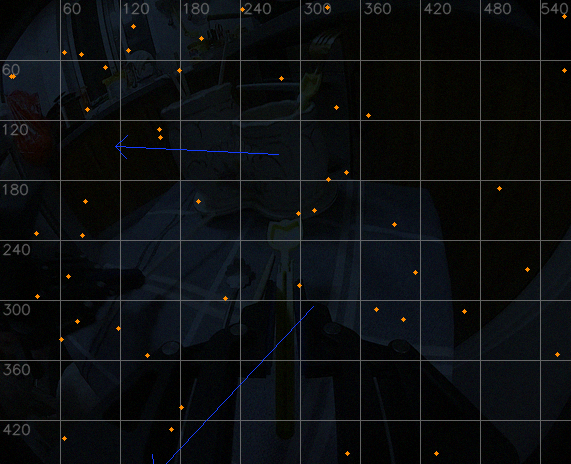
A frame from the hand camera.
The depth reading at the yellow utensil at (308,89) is 0.17 meters.
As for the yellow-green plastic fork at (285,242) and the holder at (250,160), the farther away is the holder.
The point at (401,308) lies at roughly 0.15 meters from the camera.
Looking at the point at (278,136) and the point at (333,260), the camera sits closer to the point at (278,136).
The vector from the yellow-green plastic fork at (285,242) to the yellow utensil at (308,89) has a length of 0.14 meters.
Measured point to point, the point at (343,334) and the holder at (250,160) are 0.16 meters apart.
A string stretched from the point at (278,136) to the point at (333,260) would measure 0.12 meters.
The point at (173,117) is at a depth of 0.17 meters.
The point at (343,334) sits 0.07 meters from the camera.
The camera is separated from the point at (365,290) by 0.17 meters.
